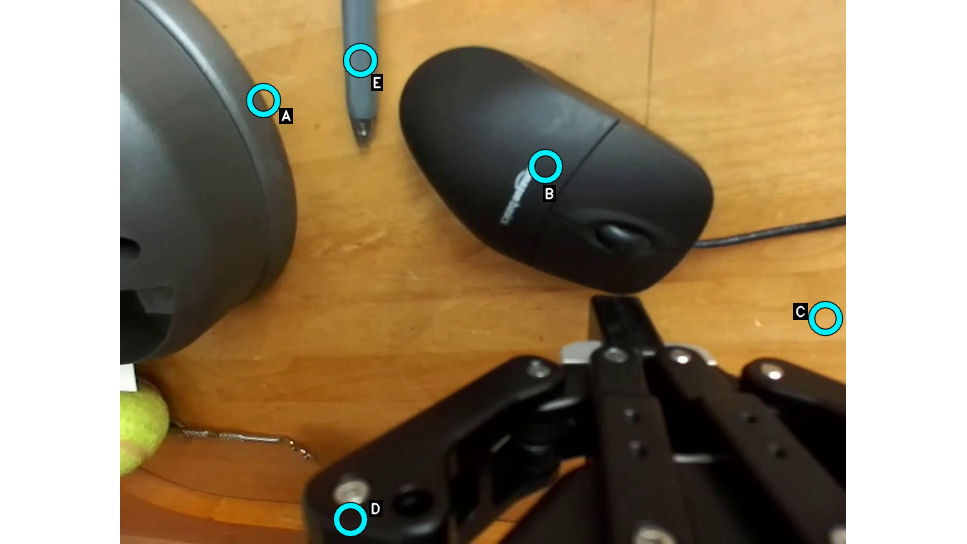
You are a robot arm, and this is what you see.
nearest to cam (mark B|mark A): Mark B.
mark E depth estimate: 184 millimeters.
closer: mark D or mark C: Mark D.
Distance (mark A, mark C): 220 millimeters.
